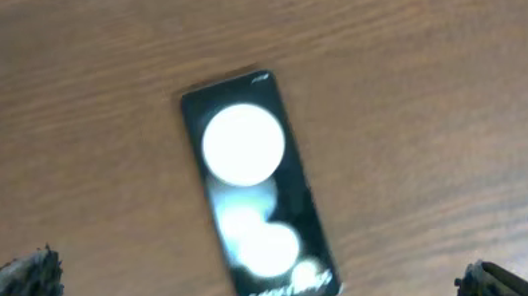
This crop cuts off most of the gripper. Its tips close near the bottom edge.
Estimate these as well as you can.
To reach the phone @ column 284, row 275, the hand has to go right.
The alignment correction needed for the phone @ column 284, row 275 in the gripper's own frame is 0.4 inches right and 5.8 inches down.
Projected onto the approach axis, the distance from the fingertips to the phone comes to 5.9 inches.
